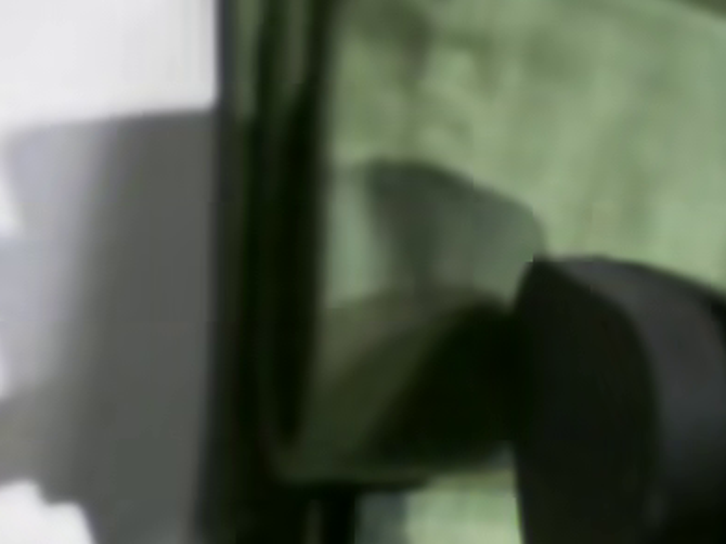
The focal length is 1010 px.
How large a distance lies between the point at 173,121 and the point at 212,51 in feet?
0.033

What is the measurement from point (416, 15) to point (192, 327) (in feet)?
0.159

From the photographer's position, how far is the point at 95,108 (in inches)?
4.96

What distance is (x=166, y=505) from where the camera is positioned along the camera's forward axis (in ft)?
0.444

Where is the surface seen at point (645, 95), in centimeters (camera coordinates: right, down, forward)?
(3.7, -2.3, 14.5)

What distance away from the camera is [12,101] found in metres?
0.122

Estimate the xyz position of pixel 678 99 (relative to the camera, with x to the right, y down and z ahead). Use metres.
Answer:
(0.043, -0.023, 0.148)

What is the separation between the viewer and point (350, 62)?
13.1 centimetres

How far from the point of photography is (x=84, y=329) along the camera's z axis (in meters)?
0.129

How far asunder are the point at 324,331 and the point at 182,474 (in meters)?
0.028

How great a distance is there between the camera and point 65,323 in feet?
0.418

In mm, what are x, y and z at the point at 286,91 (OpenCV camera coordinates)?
(-10, -22, 132)

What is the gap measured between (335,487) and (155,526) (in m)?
0.026

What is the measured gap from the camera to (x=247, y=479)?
13.9 cm

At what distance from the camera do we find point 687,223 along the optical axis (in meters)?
0.144

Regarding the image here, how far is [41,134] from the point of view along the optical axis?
4.88 inches

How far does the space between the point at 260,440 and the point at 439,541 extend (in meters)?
0.032

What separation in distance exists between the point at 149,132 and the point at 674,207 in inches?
2.78
